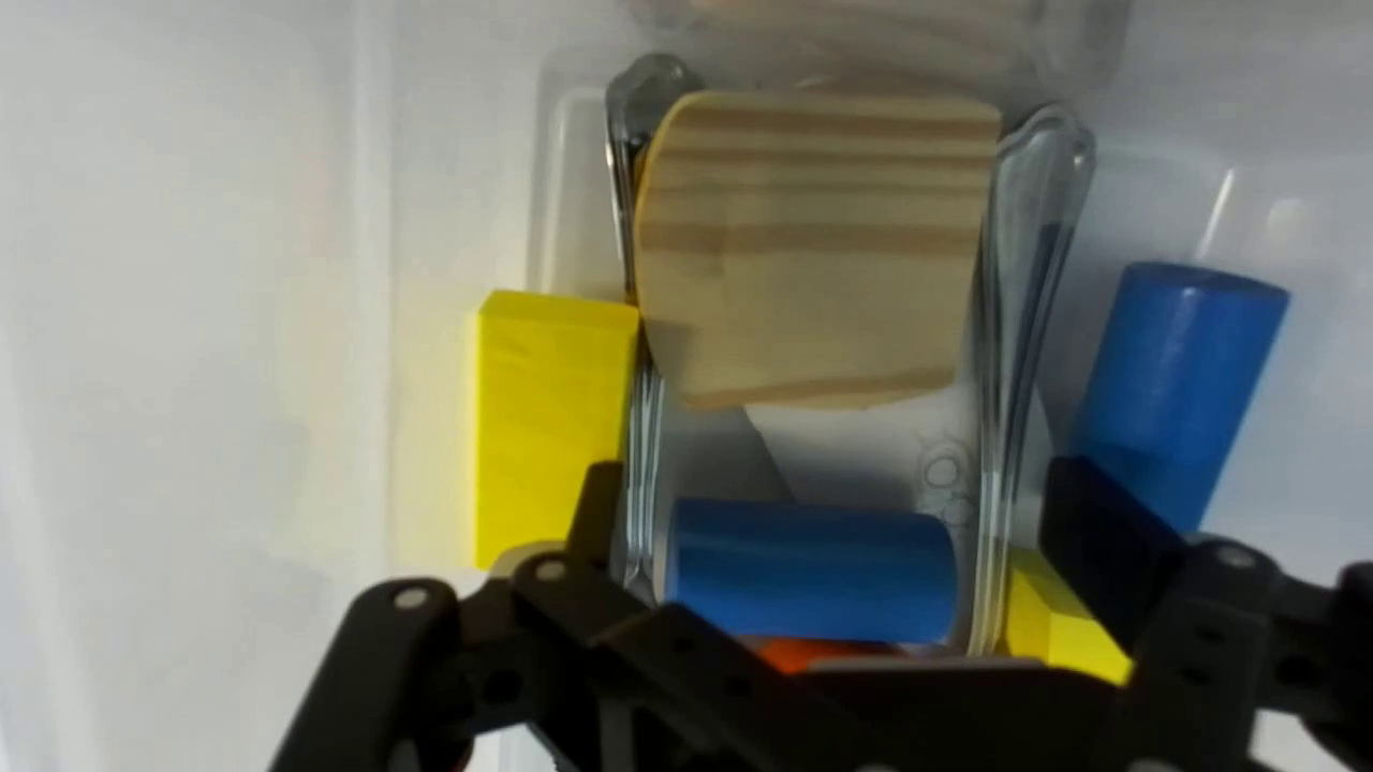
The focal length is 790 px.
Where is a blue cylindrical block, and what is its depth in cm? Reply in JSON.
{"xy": [810, 567], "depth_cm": 16.6}
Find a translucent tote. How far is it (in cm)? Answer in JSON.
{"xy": [269, 322], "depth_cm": 16.8}
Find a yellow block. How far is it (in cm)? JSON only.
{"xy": [552, 419], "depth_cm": 15.5}
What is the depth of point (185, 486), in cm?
18.0
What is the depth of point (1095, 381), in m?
0.171
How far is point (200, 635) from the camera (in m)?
0.195
